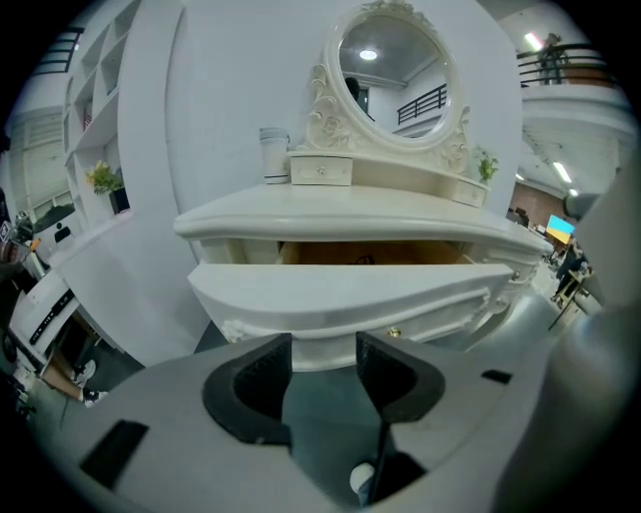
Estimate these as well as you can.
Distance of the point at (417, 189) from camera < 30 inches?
yes

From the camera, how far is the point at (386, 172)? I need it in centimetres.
45.5 centimetres

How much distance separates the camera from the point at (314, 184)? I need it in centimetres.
40.7 centimetres

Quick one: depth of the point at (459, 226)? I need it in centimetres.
17.1 centimetres

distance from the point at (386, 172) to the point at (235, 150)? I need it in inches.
22.2 inches

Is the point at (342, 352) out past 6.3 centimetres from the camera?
yes

